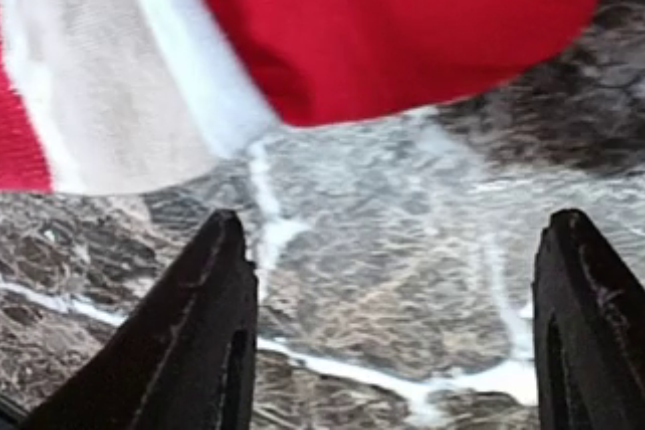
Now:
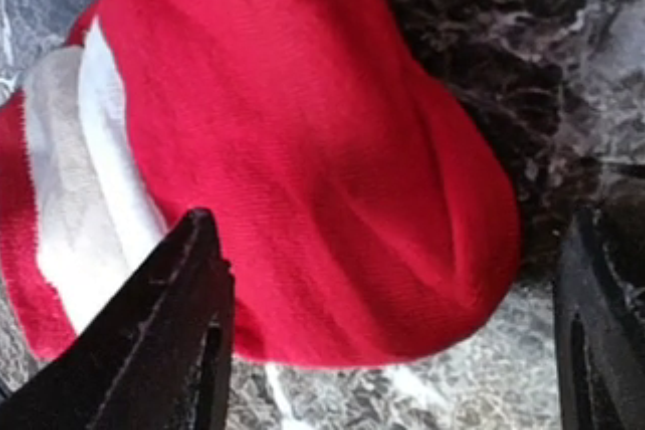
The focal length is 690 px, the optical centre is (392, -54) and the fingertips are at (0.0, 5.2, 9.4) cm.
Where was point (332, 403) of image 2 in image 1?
[336, 186]
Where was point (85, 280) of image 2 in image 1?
[85, 65]
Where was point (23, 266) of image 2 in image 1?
out of view
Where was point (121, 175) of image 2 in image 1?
out of view
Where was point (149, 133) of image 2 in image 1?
out of view
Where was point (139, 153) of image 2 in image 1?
out of view
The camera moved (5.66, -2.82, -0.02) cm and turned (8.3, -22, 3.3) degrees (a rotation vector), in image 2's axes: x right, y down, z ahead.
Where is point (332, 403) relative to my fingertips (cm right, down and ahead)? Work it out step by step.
Same point in image 1: (336, 186)
Lens distortion: large, but it has little effect on this depth
With the camera's turn undone = (336, 186) rotated by (-8.3, 22, -3.3) degrees = (633, 317)
Disparity in x = 633 − 332 = 301 px
Pixels from centre = 633 − 392 = 241 px
Depth = (focal length × move right − pixels from centre × move ahead) ÷ disparity = (690 × 5.66 − 241 × (-0.02)) ÷ 301 = (3905.4 − (-4.82)) ÷ 301 = 3910.22 ÷ 301 = 13.0 cm
Right of the camera ≈ -1.4 cm
Down from the camera ≈ 10.2 cm
From the fingertips = (right, down, depth) − fingertips = (-1.4, 10.2, 13.0) − (0.0, 5.2, 9.4) = (-1.4, 5.0, 3.6) cm
Between the fingers? no
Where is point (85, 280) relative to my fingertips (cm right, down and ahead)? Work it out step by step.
Same point in image 1: (85, 65)
Lens distortion: too large to triangulate
Depth by eye ≈ 12.2 cm
Right of the camera ≈ -6.4 cm
Down from the camera ≈ 6.9 cm
From the fingertips = (right, down, depth) − fingertips = (-6.4, 6.9, 12.2) − (0.0, 5.2, 9.4) = (-6.4, 1.7, 2.8) cm
Between the fingers? no
